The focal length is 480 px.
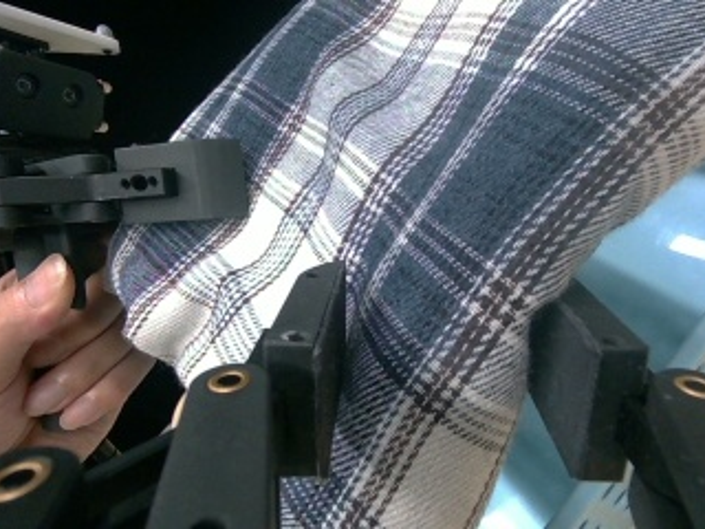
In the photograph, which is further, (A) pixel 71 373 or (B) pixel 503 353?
(A) pixel 71 373

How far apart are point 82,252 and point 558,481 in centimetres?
21.5

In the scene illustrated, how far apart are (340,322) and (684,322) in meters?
0.197

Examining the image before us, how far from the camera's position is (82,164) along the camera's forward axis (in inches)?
6.21

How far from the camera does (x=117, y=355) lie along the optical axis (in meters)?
0.215

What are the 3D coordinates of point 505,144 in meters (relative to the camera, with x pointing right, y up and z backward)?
(0.025, 0.020, -0.078)

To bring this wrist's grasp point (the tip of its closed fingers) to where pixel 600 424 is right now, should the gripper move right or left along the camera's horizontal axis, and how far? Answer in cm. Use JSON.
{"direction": "right", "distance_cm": 1.8}

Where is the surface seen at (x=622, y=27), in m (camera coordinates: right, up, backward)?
(0.043, 0.037, -0.072)

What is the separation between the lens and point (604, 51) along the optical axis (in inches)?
2.82

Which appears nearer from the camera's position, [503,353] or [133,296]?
[503,353]

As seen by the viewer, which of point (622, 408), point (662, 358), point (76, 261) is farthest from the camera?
point (662, 358)

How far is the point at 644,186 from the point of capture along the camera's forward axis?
2.78 inches

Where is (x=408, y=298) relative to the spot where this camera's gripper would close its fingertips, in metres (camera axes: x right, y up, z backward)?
(-0.007, 0.001, 0.033)

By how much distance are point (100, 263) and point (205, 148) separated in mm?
72

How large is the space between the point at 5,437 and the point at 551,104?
0.753ft

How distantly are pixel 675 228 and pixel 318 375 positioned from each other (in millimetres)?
236

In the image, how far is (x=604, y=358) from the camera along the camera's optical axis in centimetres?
6.1

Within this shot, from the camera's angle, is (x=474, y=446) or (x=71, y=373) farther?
(x=71, y=373)

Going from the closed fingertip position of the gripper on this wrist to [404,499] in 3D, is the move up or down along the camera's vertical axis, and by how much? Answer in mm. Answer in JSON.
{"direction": "down", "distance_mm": 32}

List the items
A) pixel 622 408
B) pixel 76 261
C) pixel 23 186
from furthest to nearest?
pixel 76 261, pixel 23 186, pixel 622 408

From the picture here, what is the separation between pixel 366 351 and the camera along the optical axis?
0.082m

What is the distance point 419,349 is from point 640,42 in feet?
0.189

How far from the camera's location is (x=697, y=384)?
0.063 meters

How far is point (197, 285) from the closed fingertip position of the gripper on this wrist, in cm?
7.7

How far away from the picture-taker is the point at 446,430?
0.244 ft

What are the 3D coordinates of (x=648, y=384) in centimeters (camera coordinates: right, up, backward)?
(4.1, -1.7, -6.3)

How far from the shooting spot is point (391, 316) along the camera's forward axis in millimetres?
80
